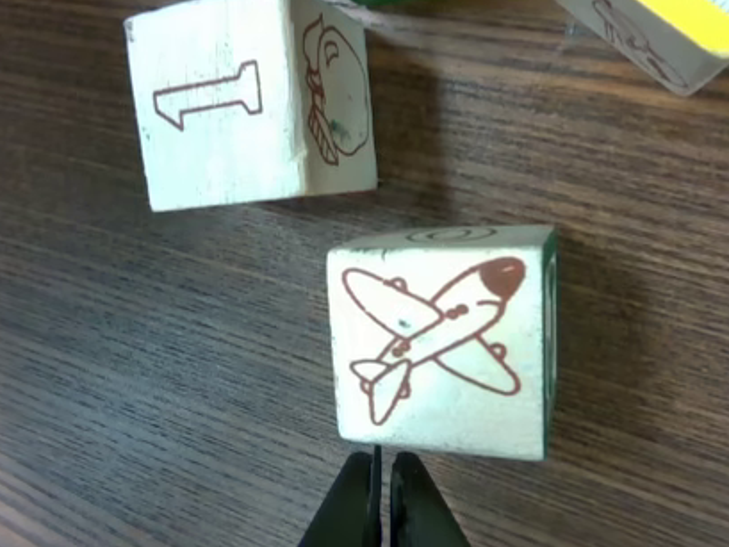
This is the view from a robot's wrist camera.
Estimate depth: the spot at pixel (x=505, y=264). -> 73mm
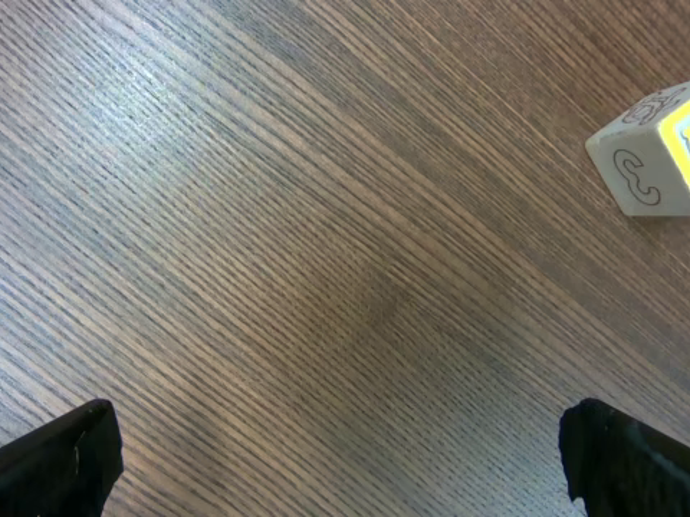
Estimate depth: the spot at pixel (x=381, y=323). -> 151mm
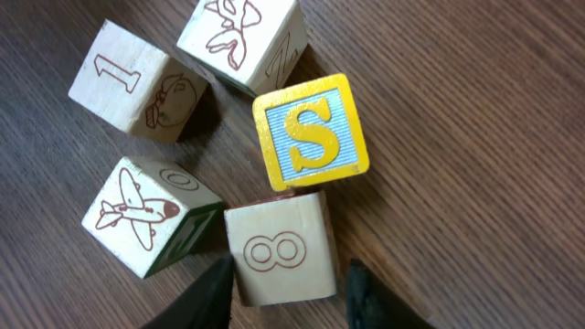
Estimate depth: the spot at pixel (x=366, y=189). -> 114mm
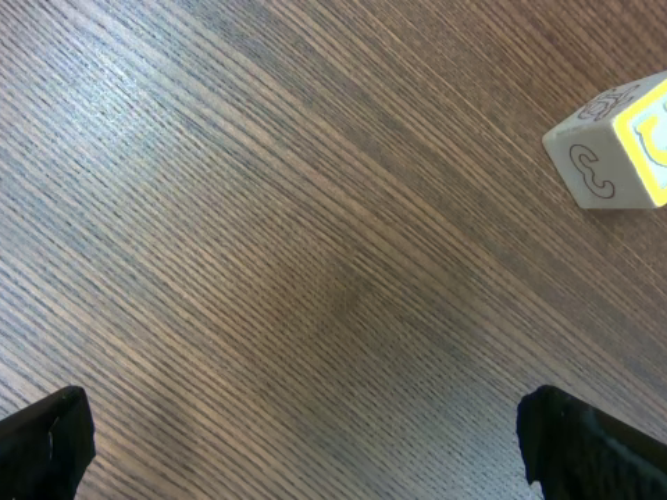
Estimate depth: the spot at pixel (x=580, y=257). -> 166mm
